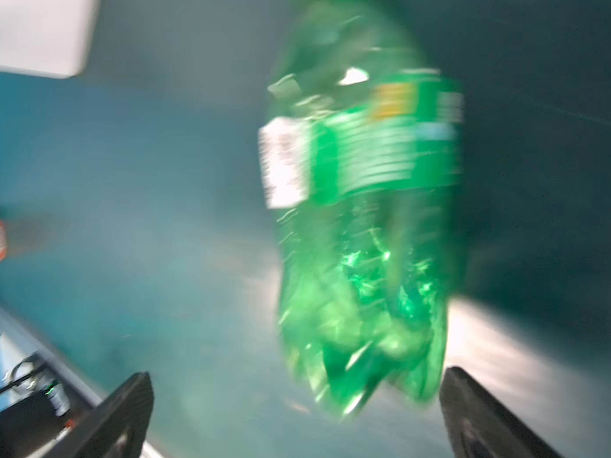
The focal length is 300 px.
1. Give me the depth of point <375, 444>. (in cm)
16.1
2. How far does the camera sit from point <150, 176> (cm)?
21.3
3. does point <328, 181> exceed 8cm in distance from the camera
Yes.
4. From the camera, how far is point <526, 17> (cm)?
10.1
